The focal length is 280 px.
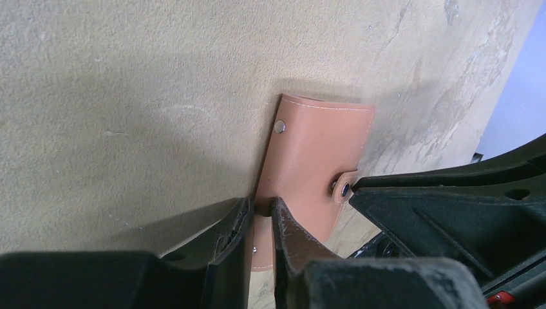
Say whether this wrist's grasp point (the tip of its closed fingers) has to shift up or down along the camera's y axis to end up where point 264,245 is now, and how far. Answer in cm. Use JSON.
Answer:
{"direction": "down", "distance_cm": 2.6}

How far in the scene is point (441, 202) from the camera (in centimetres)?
15.0

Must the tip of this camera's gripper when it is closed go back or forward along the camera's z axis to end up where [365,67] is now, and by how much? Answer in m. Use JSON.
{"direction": "forward", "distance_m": 0.031}

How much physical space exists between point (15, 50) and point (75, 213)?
54 mm

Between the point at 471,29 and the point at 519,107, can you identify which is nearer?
the point at 471,29

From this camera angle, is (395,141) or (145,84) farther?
(395,141)

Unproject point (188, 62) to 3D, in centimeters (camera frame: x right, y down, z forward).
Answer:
(-3.3, -3.5, 10.3)

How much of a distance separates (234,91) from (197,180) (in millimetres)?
43

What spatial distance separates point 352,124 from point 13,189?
0.151 m

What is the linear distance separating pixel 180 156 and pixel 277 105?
5.4 centimetres

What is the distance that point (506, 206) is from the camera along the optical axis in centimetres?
13.7

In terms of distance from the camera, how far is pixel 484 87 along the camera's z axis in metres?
0.399

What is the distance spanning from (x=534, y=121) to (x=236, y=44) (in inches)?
23.89

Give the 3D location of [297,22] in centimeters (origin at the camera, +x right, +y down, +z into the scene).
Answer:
(0.9, -6.3, 12.9)

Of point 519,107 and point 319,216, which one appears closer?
point 319,216

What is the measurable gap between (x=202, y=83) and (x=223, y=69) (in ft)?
0.035

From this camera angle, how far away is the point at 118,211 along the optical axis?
0.107 m

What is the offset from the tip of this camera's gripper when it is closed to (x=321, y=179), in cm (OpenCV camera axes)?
(3.4, -1.1, 1.9)

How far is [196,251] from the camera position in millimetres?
76

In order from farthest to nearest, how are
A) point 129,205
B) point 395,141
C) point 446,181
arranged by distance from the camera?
point 395,141
point 446,181
point 129,205

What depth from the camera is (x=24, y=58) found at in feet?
0.240

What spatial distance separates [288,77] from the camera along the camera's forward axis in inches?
5.46

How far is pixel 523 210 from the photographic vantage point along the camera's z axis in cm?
13.2

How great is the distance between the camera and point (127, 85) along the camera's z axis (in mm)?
92

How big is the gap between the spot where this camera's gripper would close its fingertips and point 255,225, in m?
0.015

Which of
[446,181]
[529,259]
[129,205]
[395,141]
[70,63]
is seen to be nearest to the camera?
[70,63]

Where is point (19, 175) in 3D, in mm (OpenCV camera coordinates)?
(-78, 5, 82)
